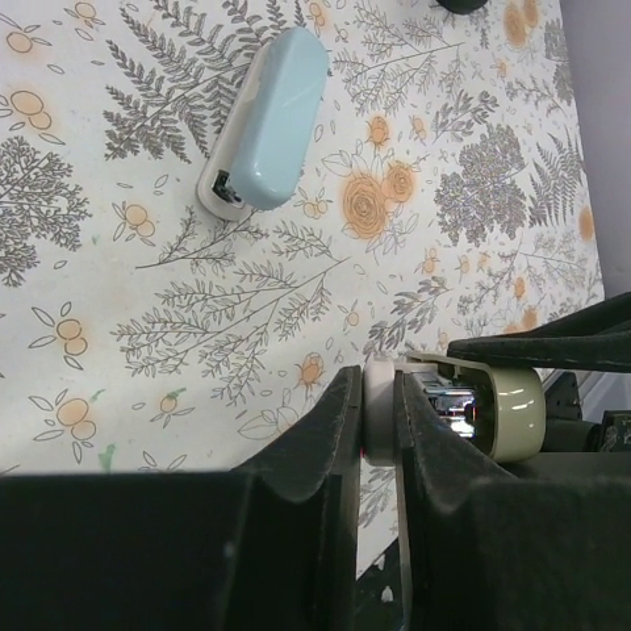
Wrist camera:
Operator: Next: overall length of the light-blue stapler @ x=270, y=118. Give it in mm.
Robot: 107
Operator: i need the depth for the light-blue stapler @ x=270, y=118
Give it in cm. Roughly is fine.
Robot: 24
